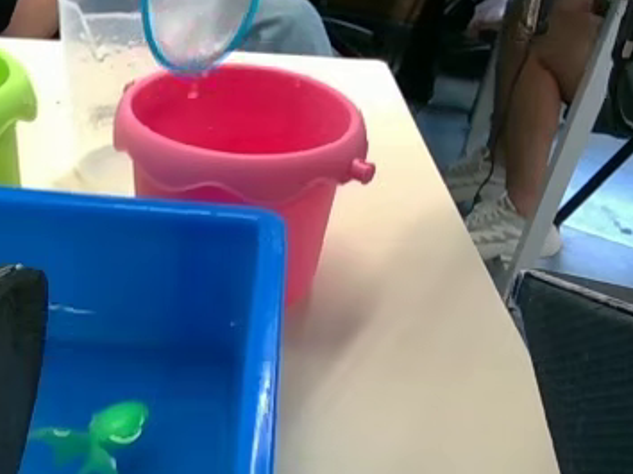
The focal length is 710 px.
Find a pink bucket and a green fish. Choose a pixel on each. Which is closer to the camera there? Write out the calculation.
Pink bucket: pixel (247, 135), depth ≈ 39.0 cm
Green fish: pixel (115, 426), depth ≈ 25.5 cm
Depths: 25.5 < 39.0
Closer to the camera: green fish
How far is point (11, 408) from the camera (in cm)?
8.1
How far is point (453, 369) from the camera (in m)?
0.346
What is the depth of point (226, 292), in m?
0.295
